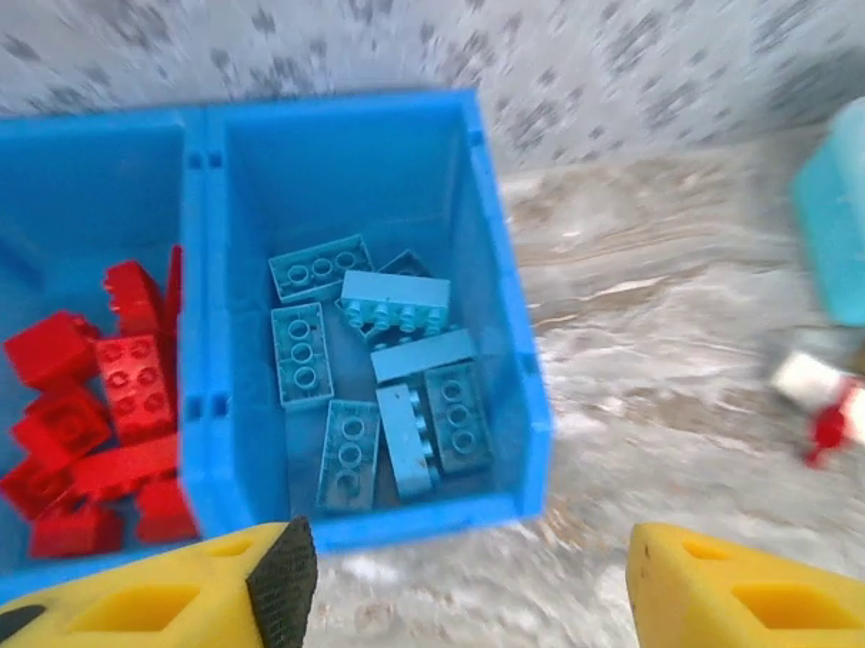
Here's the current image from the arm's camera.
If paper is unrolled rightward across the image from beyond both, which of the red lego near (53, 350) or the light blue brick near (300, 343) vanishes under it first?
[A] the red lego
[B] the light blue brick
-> A
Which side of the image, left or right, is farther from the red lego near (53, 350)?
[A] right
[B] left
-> A
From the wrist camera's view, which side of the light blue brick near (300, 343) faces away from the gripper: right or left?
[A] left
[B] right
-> A
